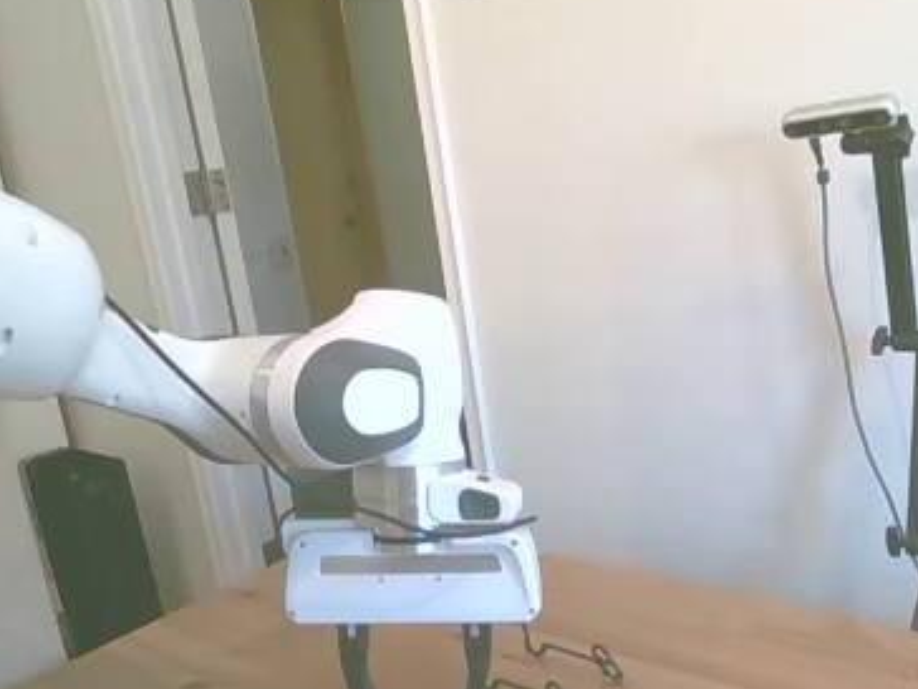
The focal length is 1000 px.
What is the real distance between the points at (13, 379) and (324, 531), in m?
0.301
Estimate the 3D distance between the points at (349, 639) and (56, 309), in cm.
37.1
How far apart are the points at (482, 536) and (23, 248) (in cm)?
37.6
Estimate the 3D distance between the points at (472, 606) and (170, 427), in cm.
25.8
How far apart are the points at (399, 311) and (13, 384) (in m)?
0.279
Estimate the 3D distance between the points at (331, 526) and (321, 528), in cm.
0.8
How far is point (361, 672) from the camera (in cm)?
77.5
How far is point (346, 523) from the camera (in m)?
0.772
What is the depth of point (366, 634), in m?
0.773
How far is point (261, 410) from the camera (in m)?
0.664
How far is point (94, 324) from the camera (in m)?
0.537
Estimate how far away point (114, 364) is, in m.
0.651
